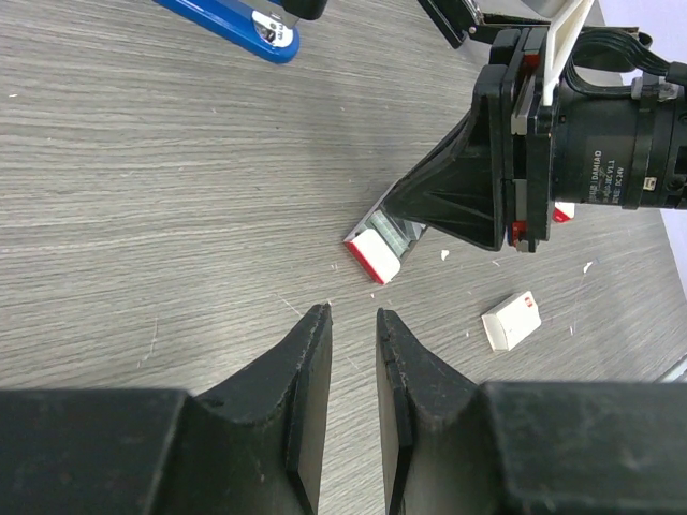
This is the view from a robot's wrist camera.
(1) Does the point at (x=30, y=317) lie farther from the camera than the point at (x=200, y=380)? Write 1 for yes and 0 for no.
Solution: 0
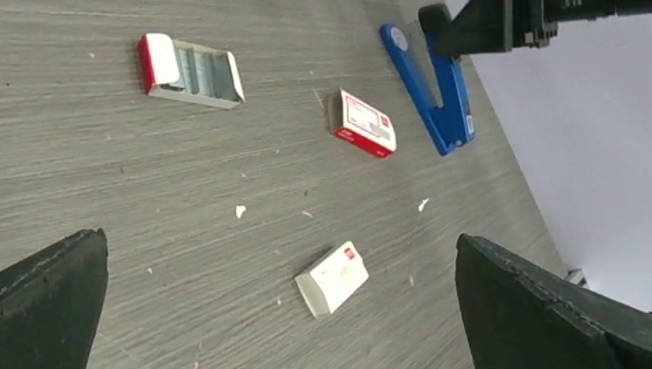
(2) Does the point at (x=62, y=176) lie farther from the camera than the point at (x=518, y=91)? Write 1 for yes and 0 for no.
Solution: 0
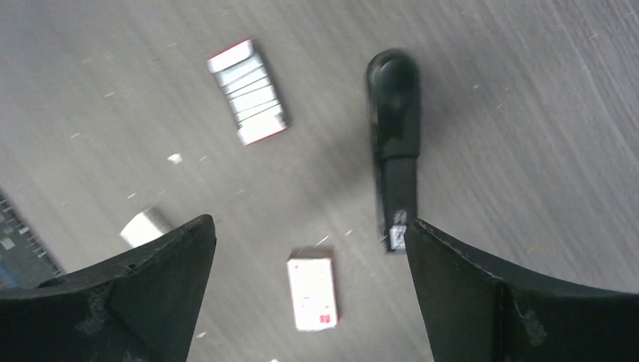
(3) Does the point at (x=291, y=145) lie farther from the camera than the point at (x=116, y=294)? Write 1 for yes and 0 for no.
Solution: 1
